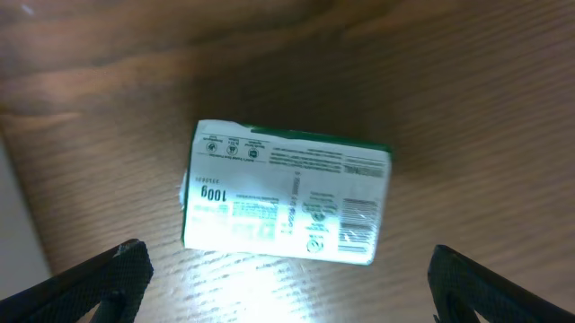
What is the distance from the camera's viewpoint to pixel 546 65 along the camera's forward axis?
0.497ft

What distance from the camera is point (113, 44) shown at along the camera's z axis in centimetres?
14.4

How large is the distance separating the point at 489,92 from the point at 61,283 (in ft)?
0.63

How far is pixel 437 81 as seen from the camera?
0.494 feet

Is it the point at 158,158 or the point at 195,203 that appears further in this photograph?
the point at 158,158

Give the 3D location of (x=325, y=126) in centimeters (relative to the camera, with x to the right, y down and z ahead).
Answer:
(2.1, -1.7, 15.1)

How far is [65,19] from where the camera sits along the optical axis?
142mm

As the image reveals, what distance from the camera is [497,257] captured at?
0.16 metres

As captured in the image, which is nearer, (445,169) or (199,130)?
(199,130)

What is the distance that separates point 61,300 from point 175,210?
0.09 meters

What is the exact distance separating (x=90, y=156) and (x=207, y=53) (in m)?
0.08

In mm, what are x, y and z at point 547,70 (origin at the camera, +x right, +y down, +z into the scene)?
(138, -47, 152)

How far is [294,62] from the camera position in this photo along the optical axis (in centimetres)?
14.8

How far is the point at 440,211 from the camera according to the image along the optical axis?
15.8cm

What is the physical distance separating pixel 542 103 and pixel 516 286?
13.6cm

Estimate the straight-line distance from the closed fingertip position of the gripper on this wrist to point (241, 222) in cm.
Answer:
3.7

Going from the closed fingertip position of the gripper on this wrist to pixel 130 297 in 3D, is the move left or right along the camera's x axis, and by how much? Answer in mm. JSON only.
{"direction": "left", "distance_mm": 47}

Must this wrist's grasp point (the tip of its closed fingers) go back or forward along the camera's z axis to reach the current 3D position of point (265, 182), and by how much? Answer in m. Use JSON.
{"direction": "forward", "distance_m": 0.029}

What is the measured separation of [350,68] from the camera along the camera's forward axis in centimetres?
14.9

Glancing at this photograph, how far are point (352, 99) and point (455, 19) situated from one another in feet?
0.22

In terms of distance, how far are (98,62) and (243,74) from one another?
7.3 centimetres

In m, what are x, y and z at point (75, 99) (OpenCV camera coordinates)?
(-0.106, -0.031, 0.146)

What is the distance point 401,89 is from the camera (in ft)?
0.49

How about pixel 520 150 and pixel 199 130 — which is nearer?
pixel 199 130

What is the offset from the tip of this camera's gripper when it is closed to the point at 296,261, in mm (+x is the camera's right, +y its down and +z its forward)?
(7, 20, 64)
